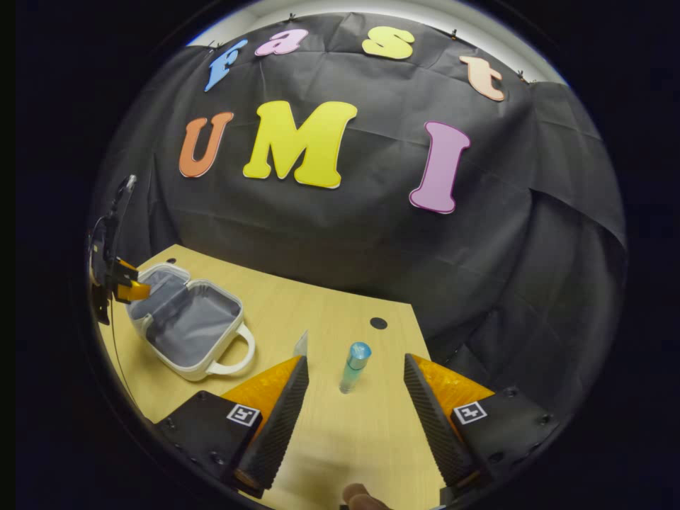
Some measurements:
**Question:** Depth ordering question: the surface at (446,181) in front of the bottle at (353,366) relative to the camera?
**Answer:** No.

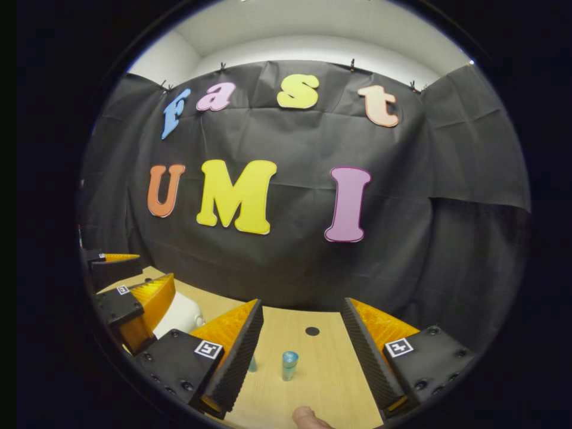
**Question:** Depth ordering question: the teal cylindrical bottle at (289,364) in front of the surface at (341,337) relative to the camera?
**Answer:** Yes.

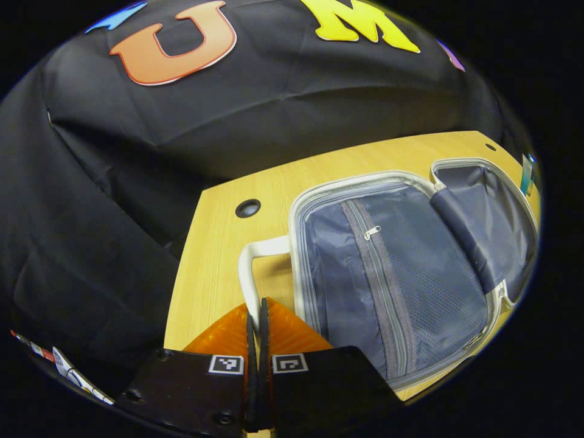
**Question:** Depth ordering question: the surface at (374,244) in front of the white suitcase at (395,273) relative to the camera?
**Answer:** No.

